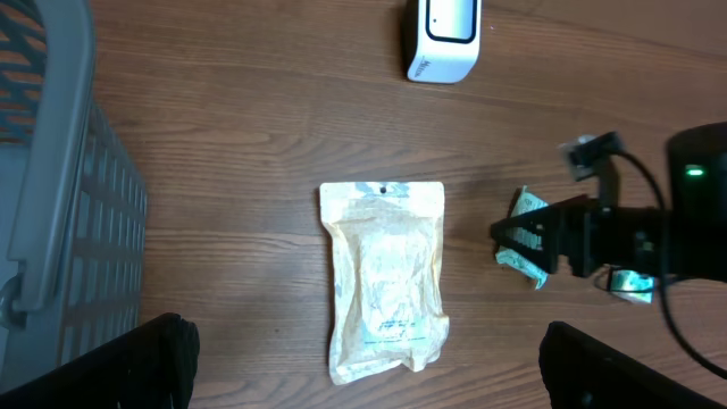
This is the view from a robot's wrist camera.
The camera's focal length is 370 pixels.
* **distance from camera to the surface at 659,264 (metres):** 0.312
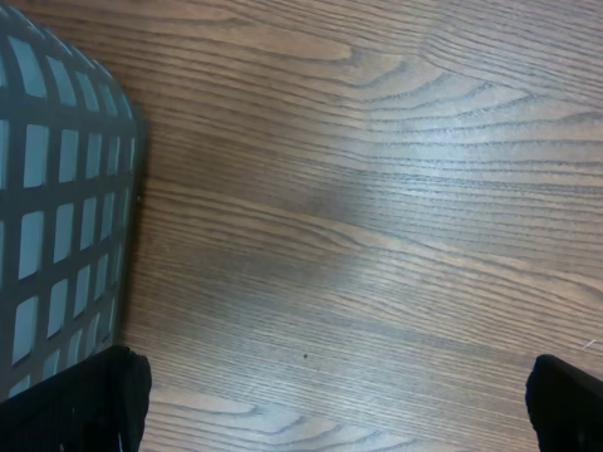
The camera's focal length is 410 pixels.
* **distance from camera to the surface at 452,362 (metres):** 0.315
